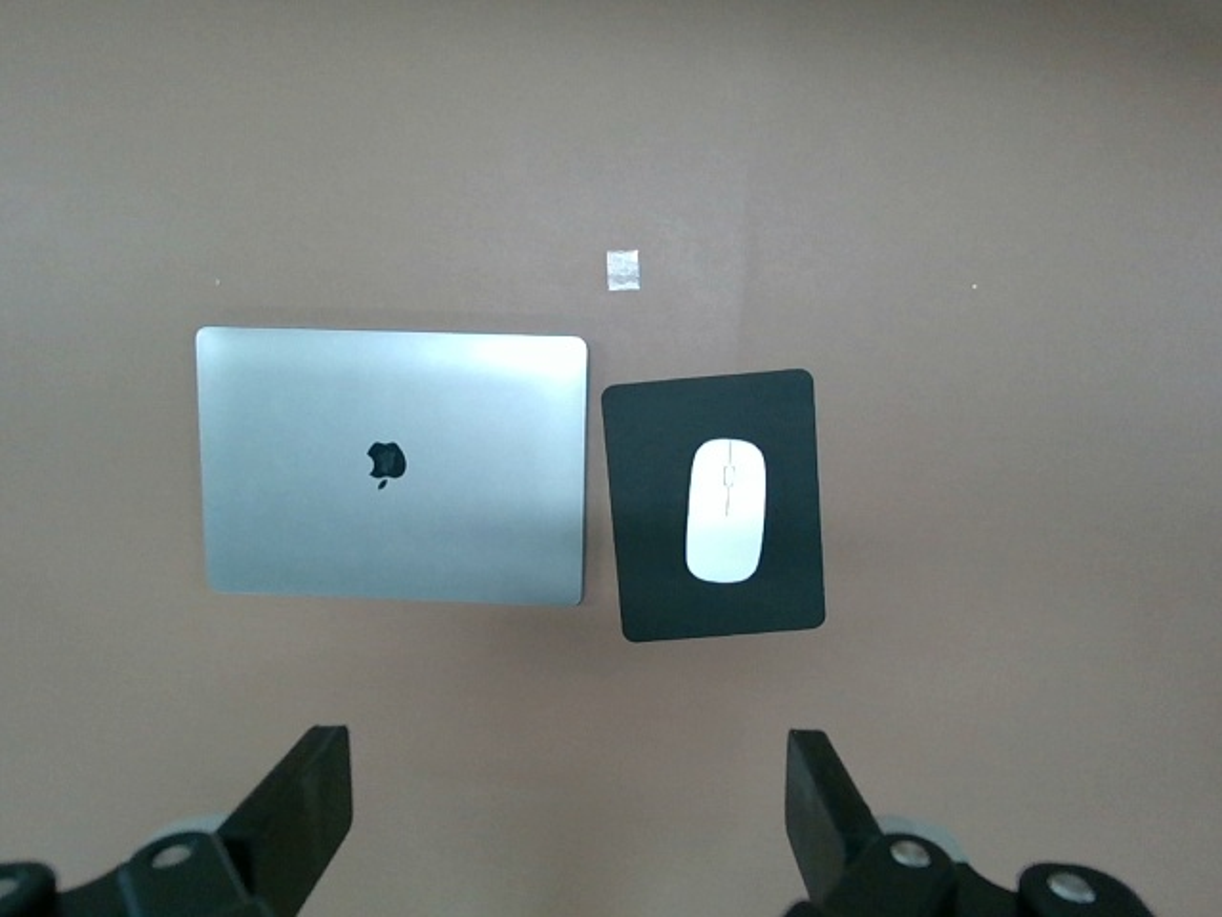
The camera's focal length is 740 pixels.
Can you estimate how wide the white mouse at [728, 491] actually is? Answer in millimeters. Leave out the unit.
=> 60
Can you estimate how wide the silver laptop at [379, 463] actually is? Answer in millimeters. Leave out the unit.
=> 209
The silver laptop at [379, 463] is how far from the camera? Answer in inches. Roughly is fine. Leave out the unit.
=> 23
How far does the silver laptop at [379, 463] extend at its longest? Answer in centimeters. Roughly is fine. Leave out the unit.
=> 30
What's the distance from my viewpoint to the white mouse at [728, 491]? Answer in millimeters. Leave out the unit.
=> 581
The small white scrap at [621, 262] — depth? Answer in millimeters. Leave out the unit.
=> 561
